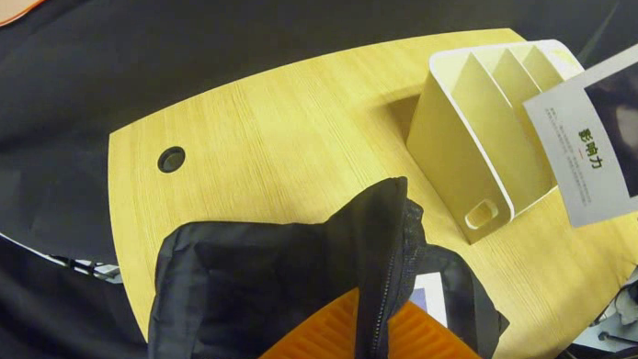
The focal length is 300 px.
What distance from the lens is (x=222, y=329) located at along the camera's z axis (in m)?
0.314

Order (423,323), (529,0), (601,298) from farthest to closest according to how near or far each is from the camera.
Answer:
(529,0) → (601,298) → (423,323)

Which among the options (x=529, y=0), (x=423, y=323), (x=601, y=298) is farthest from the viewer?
(x=529, y=0)

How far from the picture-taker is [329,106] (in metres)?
0.560

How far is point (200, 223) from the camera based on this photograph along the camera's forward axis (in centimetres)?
39.2

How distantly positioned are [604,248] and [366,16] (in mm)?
763

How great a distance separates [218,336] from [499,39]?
1055mm

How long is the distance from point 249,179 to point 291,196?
83 mm

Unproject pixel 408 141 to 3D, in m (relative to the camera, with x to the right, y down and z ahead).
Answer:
(0.154, -0.075, 0.489)

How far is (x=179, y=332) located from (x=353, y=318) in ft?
1.036

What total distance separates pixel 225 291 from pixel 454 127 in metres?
0.379

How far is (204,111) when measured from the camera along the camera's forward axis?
0.573 metres

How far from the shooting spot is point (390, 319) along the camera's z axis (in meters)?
0.103

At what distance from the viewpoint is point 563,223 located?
1.372 feet

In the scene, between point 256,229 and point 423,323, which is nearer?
point 423,323

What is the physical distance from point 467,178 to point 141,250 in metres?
0.541

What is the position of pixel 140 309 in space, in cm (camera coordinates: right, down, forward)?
(-31.6, 24.5, 38.8)

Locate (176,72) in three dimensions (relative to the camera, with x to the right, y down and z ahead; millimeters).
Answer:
(-287, -231, 494)

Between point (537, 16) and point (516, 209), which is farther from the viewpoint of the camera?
point (537, 16)

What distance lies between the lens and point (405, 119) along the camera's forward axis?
0.539m

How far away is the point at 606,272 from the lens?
354 millimetres

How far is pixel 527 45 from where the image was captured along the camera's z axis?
381 millimetres

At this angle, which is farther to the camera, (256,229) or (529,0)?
(529,0)
